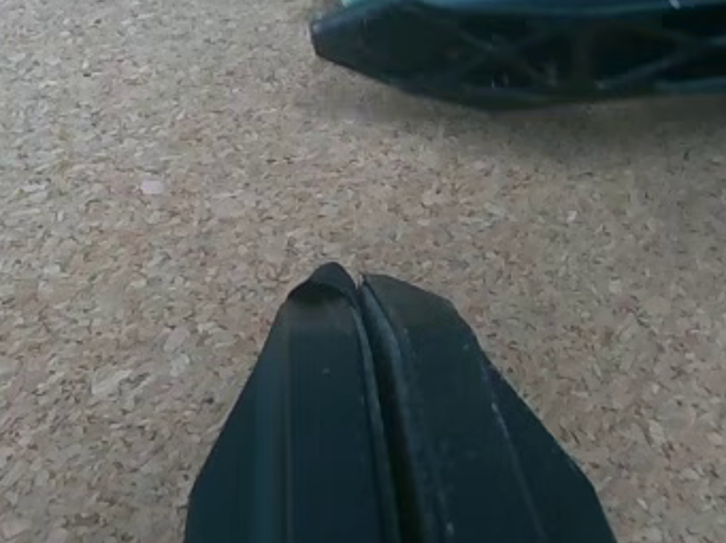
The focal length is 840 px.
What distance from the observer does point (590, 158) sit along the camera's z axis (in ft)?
0.466

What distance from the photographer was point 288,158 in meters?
0.134

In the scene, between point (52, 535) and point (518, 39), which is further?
point (518, 39)

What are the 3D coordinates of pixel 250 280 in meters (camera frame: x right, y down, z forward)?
(-0.016, 0.001, 0.117)

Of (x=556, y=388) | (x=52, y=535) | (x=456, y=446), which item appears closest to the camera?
(x=456, y=446)

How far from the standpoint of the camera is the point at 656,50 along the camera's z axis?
0.124 m

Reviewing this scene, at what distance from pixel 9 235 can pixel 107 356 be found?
0.027 metres

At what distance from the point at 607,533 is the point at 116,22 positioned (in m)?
0.131

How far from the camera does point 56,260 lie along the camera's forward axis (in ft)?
0.376

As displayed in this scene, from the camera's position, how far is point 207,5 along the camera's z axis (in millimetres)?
163

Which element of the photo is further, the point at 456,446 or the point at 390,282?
the point at 390,282

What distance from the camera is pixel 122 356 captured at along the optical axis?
10.6cm

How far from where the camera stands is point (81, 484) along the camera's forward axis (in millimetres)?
94

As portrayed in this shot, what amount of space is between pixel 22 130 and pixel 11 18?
36mm

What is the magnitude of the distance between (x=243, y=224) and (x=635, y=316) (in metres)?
0.057

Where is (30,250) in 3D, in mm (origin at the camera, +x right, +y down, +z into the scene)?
(-47, -3, 116)

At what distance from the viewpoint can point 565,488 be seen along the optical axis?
0.069 metres

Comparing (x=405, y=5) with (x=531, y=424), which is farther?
(x=405, y=5)

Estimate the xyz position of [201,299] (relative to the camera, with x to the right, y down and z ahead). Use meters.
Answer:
(-0.022, 0.004, 0.113)

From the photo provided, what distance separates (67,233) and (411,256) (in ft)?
0.165

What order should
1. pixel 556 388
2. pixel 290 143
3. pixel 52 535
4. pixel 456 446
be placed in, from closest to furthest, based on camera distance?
pixel 456 446, pixel 52 535, pixel 556 388, pixel 290 143

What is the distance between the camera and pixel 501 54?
0.128 m
